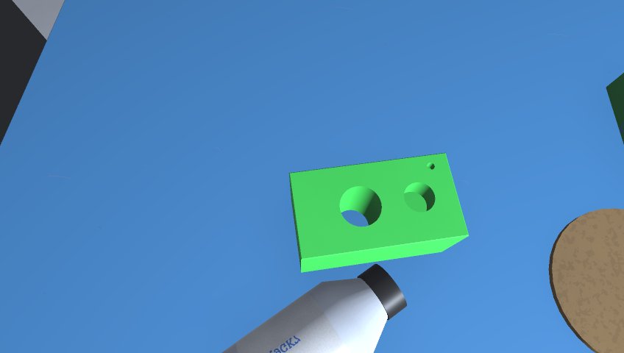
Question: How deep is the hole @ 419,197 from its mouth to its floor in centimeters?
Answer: 1.7

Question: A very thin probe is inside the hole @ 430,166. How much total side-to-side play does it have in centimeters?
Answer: 0.5

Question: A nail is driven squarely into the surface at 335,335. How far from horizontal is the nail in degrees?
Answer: 82

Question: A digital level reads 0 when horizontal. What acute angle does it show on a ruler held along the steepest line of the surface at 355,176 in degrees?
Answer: 0

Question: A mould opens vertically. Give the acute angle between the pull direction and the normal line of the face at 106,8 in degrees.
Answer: 0

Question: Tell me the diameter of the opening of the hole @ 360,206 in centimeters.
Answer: 2.4

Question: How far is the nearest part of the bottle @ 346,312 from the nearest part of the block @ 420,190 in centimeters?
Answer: 0.5

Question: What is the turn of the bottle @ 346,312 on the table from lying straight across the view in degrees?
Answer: 35

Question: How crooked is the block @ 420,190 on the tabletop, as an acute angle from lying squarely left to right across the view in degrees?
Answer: 8

